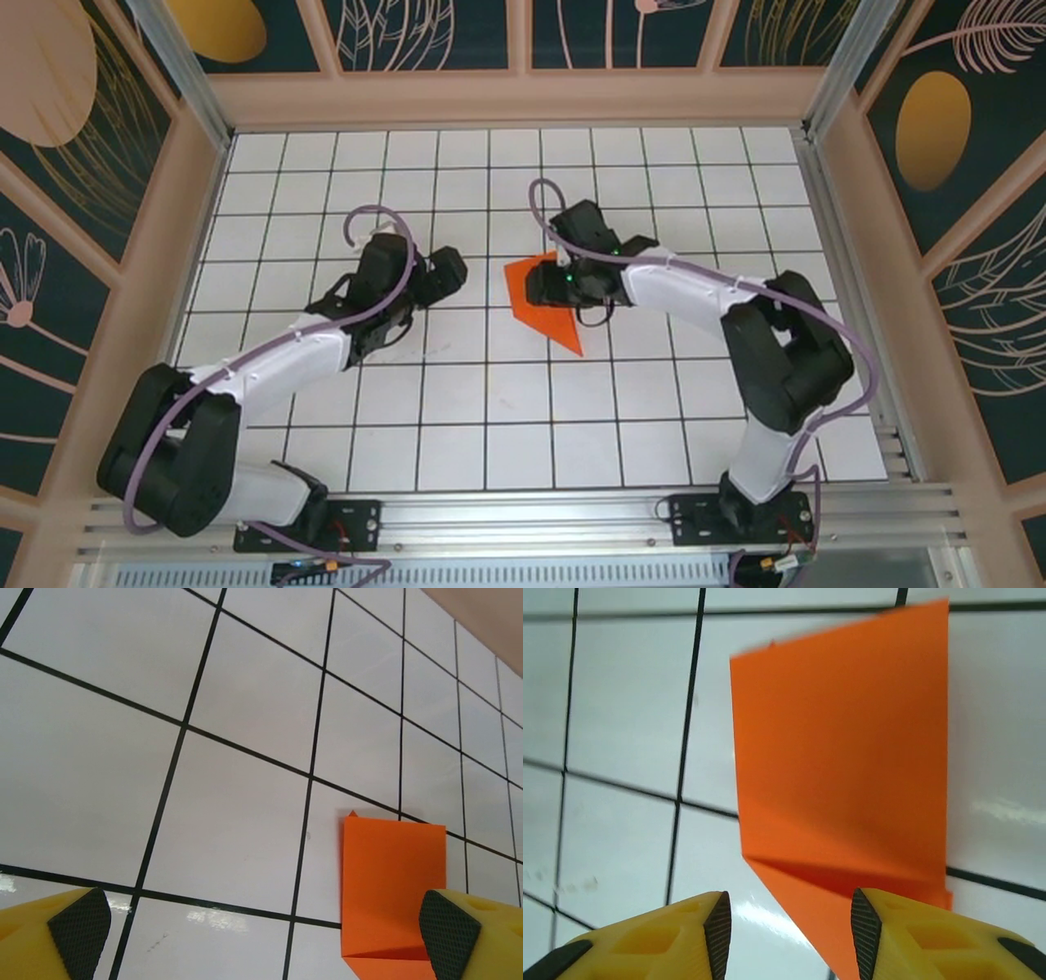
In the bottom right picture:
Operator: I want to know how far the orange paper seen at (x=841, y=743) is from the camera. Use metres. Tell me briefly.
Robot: 0.122m, roughly.
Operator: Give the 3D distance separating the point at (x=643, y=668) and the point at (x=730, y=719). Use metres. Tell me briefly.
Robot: Roughly 0.067m in a straight line.
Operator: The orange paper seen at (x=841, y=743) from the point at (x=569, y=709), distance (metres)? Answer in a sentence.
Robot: My estimate is 0.190m.
